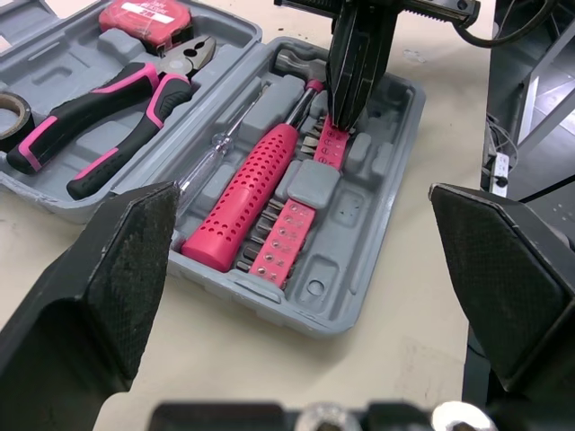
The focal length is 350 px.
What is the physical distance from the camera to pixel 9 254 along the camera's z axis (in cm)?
16.7

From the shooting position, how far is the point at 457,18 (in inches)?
7.02

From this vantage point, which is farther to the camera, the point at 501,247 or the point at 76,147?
the point at 76,147

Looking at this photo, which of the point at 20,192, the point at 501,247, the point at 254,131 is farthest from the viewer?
the point at 254,131

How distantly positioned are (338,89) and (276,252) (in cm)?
10.0

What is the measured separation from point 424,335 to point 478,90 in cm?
25.9

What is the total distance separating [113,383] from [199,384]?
9.5 centimetres

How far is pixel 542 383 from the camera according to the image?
0.060 meters

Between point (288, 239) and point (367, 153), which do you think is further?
point (367, 153)

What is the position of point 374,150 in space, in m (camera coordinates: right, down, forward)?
(0.054, -0.040, 0.222)

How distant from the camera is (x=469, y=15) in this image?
17.6 cm

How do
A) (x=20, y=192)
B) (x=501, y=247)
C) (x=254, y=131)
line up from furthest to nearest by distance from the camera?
(x=254, y=131) > (x=20, y=192) > (x=501, y=247)

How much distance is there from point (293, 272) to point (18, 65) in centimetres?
20.3

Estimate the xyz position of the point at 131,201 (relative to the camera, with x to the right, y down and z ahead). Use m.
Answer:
(-0.032, -0.003, 0.072)

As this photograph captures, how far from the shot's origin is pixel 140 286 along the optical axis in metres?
0.071

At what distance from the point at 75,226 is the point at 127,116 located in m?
0.071

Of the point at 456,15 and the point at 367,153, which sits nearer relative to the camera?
the point at 456,15

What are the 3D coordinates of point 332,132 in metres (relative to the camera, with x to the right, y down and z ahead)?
(0.027, -0.049, 0.210)

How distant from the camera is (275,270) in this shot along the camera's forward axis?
0.157m

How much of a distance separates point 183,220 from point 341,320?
9.4cm

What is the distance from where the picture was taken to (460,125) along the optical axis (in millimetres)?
297

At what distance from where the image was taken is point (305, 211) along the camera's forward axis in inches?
7.02

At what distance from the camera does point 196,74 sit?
0.721 feet
